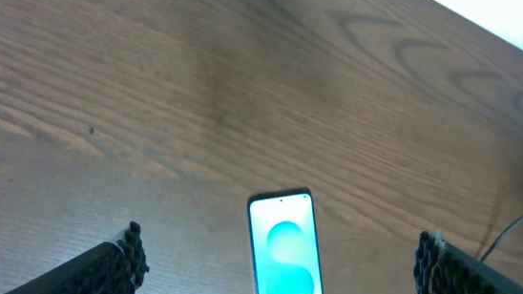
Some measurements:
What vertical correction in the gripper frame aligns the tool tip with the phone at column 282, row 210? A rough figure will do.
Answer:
14 cm down
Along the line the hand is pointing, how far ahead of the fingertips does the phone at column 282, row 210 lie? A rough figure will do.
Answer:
20 cm
